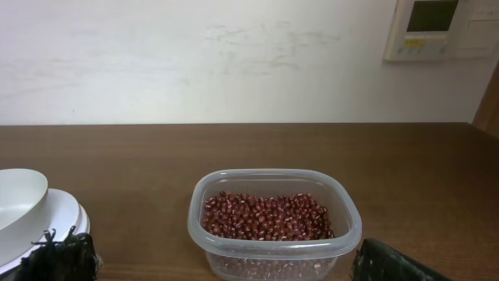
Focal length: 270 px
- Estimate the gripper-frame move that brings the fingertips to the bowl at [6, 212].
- left: 10.0 inches; down: 4.7 inches; forward: 6.8 inches
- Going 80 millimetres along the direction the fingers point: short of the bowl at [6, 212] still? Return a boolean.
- true
